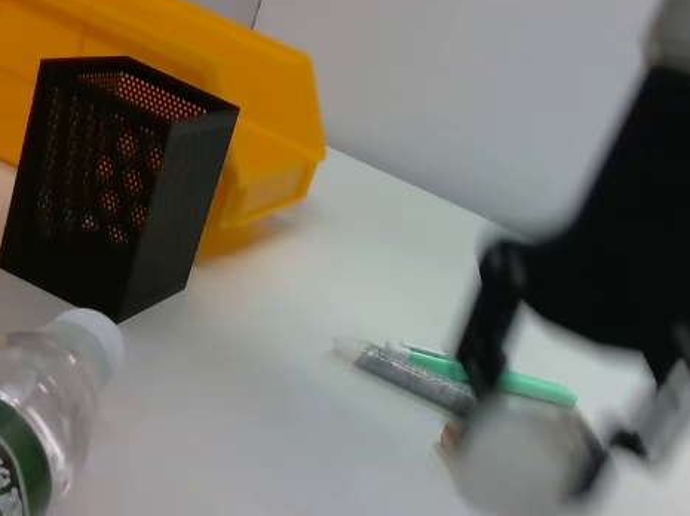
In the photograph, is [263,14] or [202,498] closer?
[202,498]

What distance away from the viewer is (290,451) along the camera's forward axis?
40.1 centimetres

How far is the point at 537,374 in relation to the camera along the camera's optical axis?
578 mm

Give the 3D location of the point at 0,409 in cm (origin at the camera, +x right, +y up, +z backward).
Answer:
(-9.9, -4.4, -26.4)

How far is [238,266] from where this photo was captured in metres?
0.57

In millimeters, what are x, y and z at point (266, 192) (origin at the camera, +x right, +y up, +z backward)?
(-50, 42, -579)

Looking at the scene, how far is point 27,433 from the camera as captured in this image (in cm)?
26.6

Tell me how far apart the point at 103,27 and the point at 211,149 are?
0.412ft

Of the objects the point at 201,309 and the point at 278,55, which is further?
the point at 278,55

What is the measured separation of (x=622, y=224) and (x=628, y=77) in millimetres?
626

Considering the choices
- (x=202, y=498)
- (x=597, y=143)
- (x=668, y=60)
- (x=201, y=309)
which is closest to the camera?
(x=668, y=60)

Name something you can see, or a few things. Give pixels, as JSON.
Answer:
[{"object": "tall black metal-mesh pen holder", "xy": [112, 183]}, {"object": "white crumpled paper ball", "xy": [524, 466]}]

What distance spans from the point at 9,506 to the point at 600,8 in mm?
744

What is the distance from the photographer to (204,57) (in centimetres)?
50.8

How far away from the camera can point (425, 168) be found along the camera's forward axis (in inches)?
36.78

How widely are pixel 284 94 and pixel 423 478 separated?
320mm

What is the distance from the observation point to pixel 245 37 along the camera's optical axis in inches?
25.13

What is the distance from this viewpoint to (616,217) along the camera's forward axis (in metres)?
0.28
